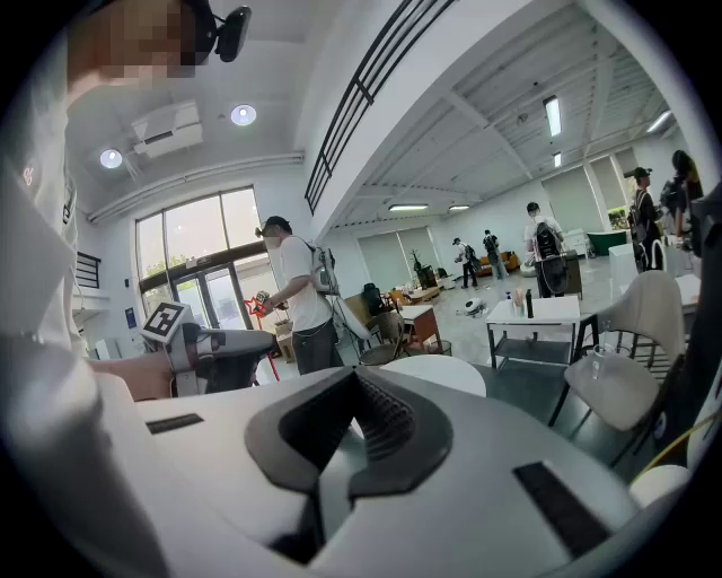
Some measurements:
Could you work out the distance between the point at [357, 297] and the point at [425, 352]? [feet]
approximately 8.9 feet

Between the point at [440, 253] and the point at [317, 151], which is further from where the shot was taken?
the point at [440, 253]

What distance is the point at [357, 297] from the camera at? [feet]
approximately 14.9 feet

